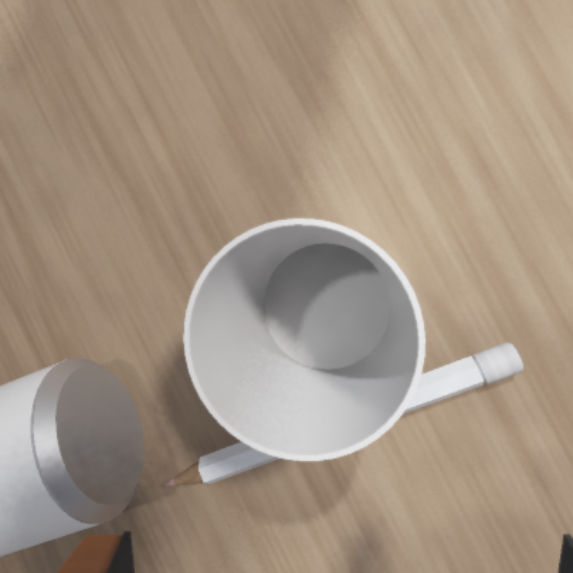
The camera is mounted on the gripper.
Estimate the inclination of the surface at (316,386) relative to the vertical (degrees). 3
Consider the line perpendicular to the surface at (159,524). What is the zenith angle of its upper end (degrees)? 0
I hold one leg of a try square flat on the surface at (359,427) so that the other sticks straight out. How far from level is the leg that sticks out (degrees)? 2
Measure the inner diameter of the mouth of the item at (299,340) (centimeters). 4.9
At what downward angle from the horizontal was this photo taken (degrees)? 80
